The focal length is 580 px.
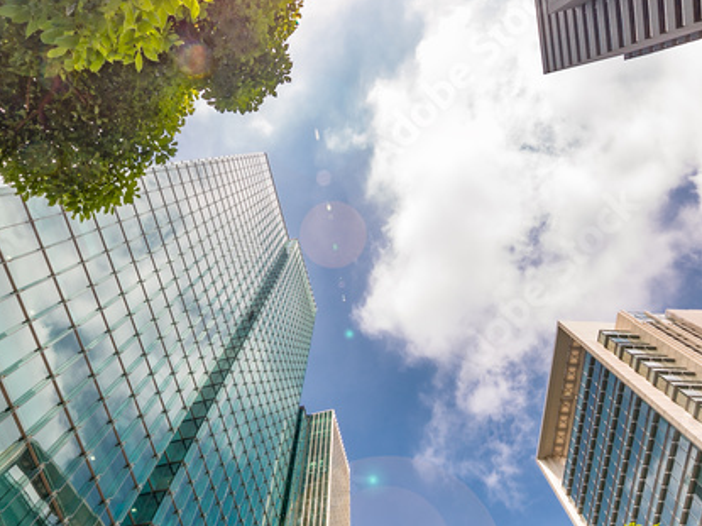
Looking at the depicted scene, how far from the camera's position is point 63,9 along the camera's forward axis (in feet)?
19.6

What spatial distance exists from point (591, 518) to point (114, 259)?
135 ft

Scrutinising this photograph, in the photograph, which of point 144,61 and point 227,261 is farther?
point 227,261

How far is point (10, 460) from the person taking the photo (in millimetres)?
13077

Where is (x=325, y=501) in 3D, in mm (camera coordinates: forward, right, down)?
(55552, -2621, 24809)

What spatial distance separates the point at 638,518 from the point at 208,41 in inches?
1560

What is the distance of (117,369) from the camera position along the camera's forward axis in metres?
19.8

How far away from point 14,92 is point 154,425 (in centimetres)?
1613

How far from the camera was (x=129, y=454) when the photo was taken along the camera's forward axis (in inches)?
750

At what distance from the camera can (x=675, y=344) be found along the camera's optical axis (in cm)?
4190

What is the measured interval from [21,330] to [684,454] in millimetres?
34811

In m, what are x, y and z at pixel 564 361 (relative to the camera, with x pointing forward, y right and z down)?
(51.24, 19.21, 9.50)

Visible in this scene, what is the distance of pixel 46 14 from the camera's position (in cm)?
590

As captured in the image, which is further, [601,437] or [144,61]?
[601,437]

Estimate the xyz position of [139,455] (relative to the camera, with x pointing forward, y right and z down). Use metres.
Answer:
(19.88, -7.62, 7.15)

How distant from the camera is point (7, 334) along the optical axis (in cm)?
1448

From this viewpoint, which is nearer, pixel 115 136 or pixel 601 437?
pixel 115 136

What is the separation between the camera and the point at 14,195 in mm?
16053

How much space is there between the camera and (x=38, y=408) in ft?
48.2

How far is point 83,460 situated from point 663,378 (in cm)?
3511

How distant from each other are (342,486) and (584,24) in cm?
5267
